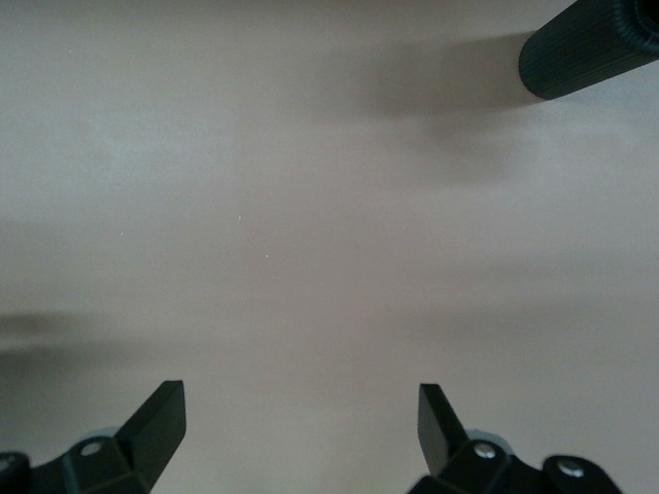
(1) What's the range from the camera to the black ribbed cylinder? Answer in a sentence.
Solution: Its depth is about 38.4 cm.
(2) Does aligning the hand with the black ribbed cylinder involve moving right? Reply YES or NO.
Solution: YES
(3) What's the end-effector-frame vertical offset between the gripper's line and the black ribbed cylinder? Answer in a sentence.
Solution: The black ribbed cylinder is 23.5 cm up.
